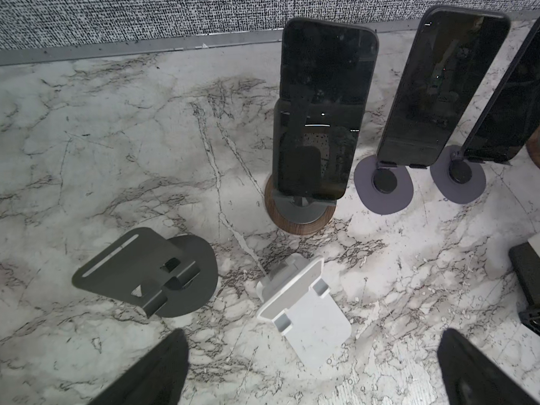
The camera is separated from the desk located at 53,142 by 36.4 centimeters.
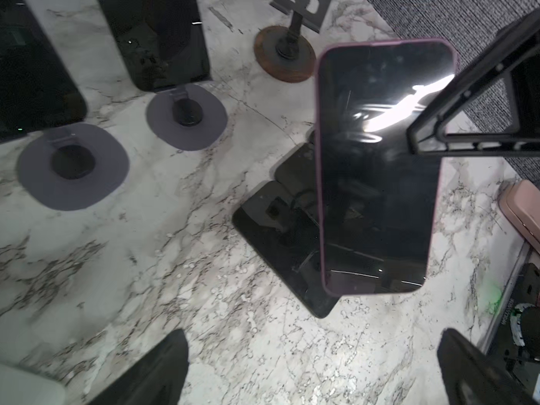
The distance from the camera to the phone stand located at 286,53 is 36.8 centimeters.
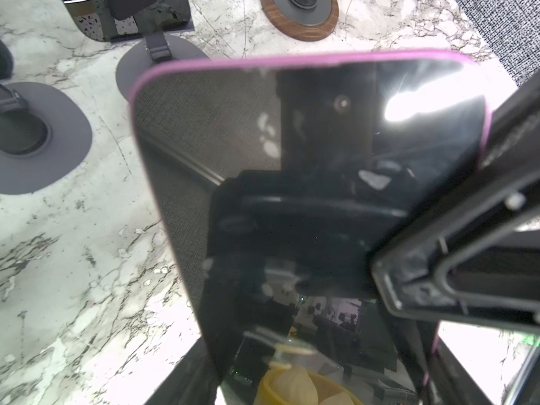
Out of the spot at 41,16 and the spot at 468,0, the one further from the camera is the spot at 468,0.
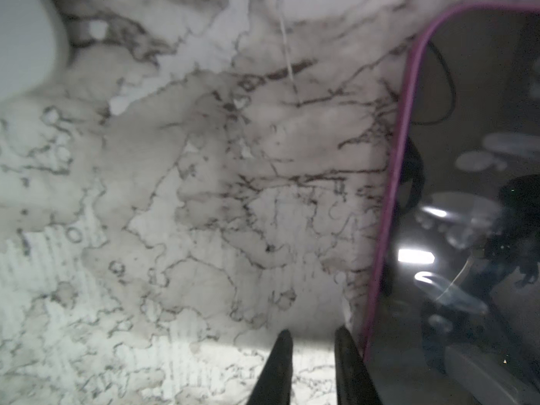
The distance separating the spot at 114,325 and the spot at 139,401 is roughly 3.7 centimeters.
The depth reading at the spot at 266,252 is 8.6 centimeters.
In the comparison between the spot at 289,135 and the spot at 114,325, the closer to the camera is the spot at 289,135.
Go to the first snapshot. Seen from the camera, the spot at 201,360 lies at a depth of 29.5 centimeters.
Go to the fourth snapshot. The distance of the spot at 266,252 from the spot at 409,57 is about 6.7 centimeters.
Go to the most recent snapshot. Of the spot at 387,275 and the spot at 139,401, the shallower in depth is the spot at 387,275.
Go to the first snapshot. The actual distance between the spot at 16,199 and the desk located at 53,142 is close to 7.2 centimeters.
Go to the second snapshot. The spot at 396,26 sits 51.1 centimeters from the camera.
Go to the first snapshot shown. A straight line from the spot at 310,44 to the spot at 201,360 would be 30.6 centimeters long.
